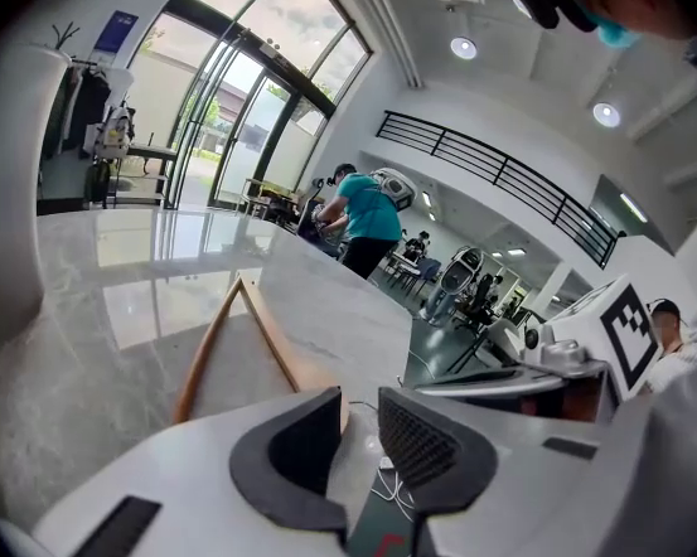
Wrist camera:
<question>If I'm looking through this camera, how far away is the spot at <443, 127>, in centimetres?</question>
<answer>351.0cm</answer>
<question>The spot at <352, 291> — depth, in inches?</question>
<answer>18.6in</answer>
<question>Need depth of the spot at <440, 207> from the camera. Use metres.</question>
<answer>5.185m</answer>
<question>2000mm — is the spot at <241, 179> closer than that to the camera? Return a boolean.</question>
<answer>False</answer>
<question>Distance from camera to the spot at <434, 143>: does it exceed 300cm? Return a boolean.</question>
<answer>True</answer>
